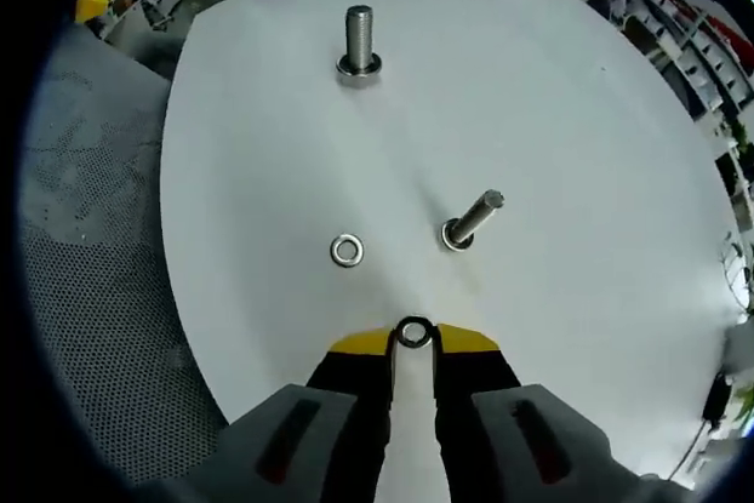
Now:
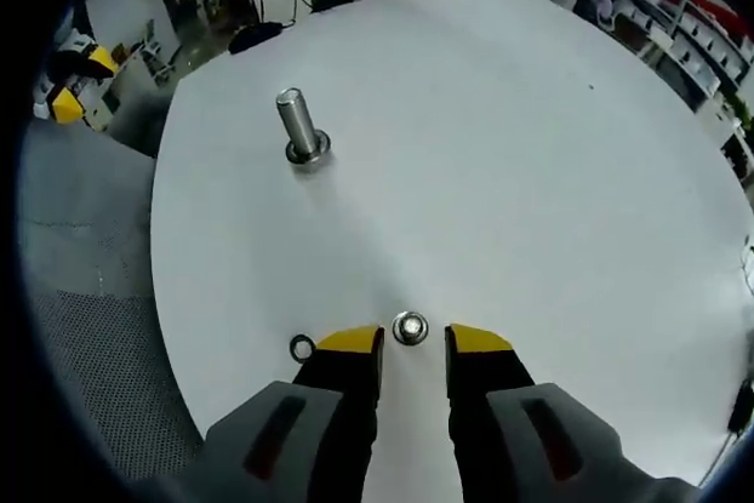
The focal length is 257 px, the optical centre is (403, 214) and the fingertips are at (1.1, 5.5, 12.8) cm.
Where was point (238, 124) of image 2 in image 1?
[274, 45]
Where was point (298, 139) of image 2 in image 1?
[355, 54]
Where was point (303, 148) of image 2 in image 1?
[356, 63]
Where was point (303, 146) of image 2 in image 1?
[357, 61]
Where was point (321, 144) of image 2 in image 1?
[373, 65]
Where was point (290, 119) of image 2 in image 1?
[354, 32]
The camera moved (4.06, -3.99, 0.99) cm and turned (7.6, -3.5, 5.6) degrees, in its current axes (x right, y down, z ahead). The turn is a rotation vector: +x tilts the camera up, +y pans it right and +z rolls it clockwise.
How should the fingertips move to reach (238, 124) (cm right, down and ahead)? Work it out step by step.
Same point in image 1: (274, 45)
Lens distortion: significant, but it mostly cancels in the depth
Without the rotation = (274, 45) rotated by (-7.6, 3.5, -5.6) degrees = (288, 105)
Disparity in x = 288 − 238 = 50 px
Pixels from centre = 288 − 403 = -115 px
Depth = (focal length × move right − pixels from centre × move ahead) ÷ disparity = (257 × 4.06 − (-115) × 0.99) ÷ 50 = (1043.42 − (-113.85)) ÷ 50 = 1157.27 ÷ 50 = 23.1 cm
Right of the camera ≈ -18.5 cm
Down from the camera ≈ -10.1 cm
From the fingertips = (right, down, depth) − fingertips = (-18.5, -10.1, 23.1) − (1.1, 5.5, 12.8) = (-19.6, -15.6, 10.3) cm
Between the fingers? no
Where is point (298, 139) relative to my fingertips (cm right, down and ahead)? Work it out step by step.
Same point in image 1: (355, 54)
Lens distortion: significant, but it mostly cancels in the depth
Without the rotation = (355, 54) rotated by (-7.6, 3.5, -5.6) degrees = (361, 103)
Disparity in x = 361 − 298 = 63 px
Pixels from centre = 361 − 403 = -42 px
Depth = (focal length × move right − pixels from centre × move ahead) ÷ disparity = (257 × 4.06 − (-42) × 0.99) ÷ 63 = (1043.42 − (-41.58)) ÷ 63 = 1085 ÷ 63 = 17.2 cm
Right of the camera ≈ -7.6 cm
Down from the camera ≈ -5.4 cm
From the fingertips = (right, down, depth) − fingertips = (-7.6, -5.4, 17.2) − (1.1, 5.5, 12.8) = (-8.7, -10.9, 4.4) cm
Between the fingers? no
